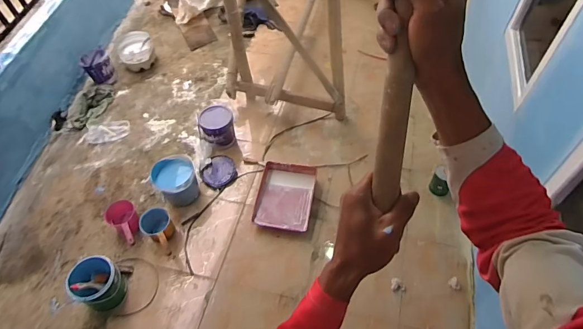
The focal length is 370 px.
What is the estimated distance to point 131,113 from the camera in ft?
7.475

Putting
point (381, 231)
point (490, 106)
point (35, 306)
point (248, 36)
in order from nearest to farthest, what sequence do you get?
point (381, 231) → point (35, 306) → point (490, 106) → point (248, 36)

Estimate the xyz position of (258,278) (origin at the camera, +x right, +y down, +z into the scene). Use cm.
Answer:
(-14.6, 50.3, 163.7)

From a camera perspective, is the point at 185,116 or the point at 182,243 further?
the point at 185,116

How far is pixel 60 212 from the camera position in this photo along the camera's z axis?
185.6cm

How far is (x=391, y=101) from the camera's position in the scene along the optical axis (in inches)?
14.90

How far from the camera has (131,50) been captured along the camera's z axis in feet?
8.128

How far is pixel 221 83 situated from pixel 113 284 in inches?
57.48

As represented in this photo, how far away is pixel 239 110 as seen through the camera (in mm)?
2373

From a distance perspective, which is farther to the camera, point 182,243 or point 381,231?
point 182,243

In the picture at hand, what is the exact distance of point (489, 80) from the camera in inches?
72.52

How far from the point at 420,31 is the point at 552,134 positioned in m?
1.043

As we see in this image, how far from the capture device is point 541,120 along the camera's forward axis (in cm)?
120.6

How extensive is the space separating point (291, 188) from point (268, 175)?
14.5 centimetres

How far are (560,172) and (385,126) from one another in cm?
94.7

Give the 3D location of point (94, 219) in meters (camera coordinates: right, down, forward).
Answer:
(-0.979, 0.274, 1.848)

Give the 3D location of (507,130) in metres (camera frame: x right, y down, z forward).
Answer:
(0.993, -0.155, 1.708)

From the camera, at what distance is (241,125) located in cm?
239.9

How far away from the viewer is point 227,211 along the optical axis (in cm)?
186.4

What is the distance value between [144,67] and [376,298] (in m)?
2.009

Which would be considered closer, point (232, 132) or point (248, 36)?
point (232, 132)

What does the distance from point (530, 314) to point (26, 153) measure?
2323mm

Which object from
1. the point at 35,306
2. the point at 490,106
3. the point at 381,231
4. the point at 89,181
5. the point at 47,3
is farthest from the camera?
the point at 47,3
